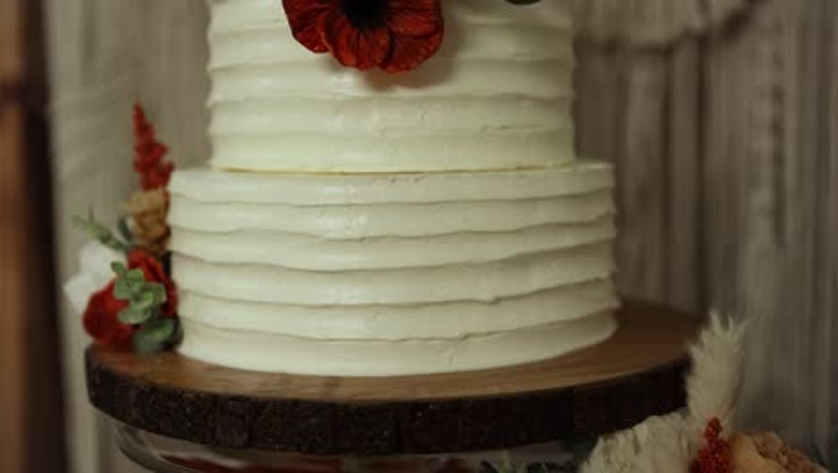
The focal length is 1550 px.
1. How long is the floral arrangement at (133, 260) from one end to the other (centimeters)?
about 12.0 cm
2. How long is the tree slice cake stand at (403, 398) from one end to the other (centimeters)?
about 25.0 cm
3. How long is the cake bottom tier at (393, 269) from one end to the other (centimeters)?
about 20.1 cm
